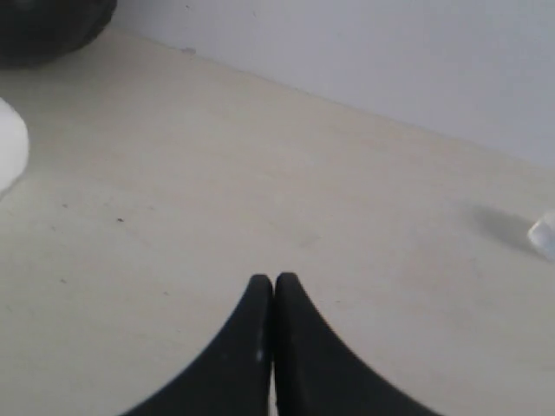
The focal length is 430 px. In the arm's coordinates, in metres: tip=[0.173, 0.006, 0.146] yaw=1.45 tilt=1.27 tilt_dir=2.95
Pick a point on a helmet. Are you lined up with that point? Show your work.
Helmet: pixel (41, 30)
Going straight down, the gripper lands: below the picture
Offset right in the picture ≈ -0.212 m
Offset up in the picture ≈ 0.355 m
Picture right, in the arm's axes = (cos(yaw), sin(yaw)) = (cos(1.45), sin(1.45)) = (0.121, 0.993)
Picture up, in the arm's axes = (-sin(yaw), cos(yaw)) = (-0.993, 0.121)
Move = offset right × picture right + offset up × picture up = -0.212 × (0.121, 0.993) + 0.355 × (-0.993, 0.121) = (-0.378, -0.168) m
Target = tip + move = (0.173, 0.006) + (-0.378, -0.168) = (-0.205, -0.162) m
Distance to move = √((-0.378)² + (-0.168)²) = 0.414 m
Lined up (within 0.02 m)? 0.414 ≥ 0.02, so no
